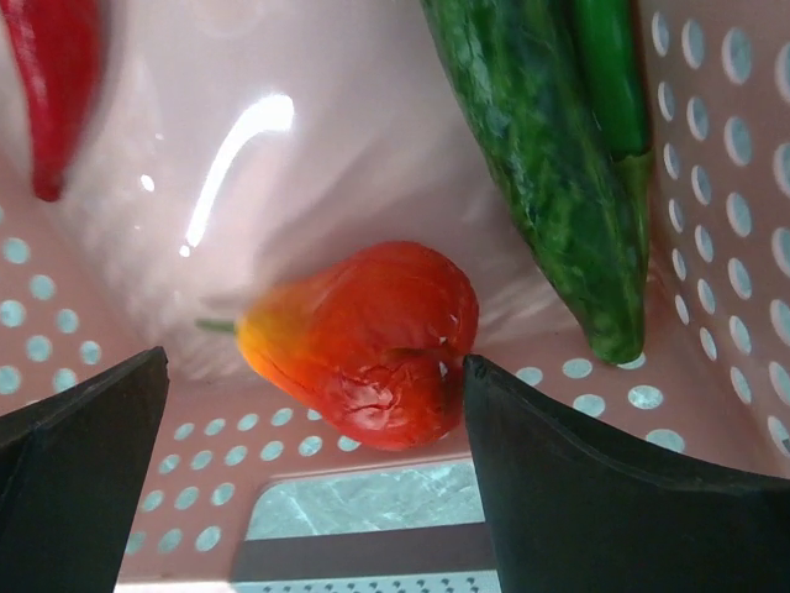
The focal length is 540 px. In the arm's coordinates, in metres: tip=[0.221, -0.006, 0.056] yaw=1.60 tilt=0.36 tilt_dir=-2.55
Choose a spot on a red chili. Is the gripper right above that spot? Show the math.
Red chili: pixel (54, 27)
Where the gripper would land: (311, 361)
Gap right in the picture ≈ -0.072 m
Gap up in the picture ≈ 0.080 m
Picture right, in the arm's axes = (cos(yaw), sin(yaw)) = (cos(1.60), sin(1.60)) = (-0.029, 1.000)
Picture up, in the arm's axes = (-sin(yaw), cos(yaw)) = (-1.000, -0.029)
Move = gap right · picture right + gap up · picture up = -0.072 · (-0.029, 1.000) + 0.080 · (-1.000, -0.029) = (-0.078, -0.074) m
Goal = tip + move = (0.221, -0.006) + (-0.078, -0.074) = (0.143, -0.080) m
Length of the move = √((-0.078)² + (-0.074)²) = 0.108 m
Lined up (within 0.02 m)? 0.108 ≥ 0.02, so no
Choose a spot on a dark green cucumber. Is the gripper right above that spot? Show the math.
Dark green cucumber: pixel (501, 37)
Where the gripper would land: (311, 361)
Gap right in the picture ≈ 0.039 m
Gap up in the picture ≈ 0.081 m
Picture right, in the arm's axes = (cos(yaw), sin(yaw)) = (cos(1.60), sin(1.60)) = (-0.029, 1.000)
Picture up, in the arm's axes = (-sin(yaw), cos(yaw)) = (-1.000, -0.029)
Move = gap right · picture right + gap up · picture up = 0.039 · (-0.029, 1.000) + 0.081 · (-1.000, -0.029) = (-0.082, 0.037) m
Goal = tip + move = (0.221, -0.006) + (-0.082, 0.037) = (0.139, 0.031) m
Length of the move = √((-0.082)² + 0.037²) = 0.090 m
Lined up (within 0.02 m)? 0.090 ≥ 0.02, so no
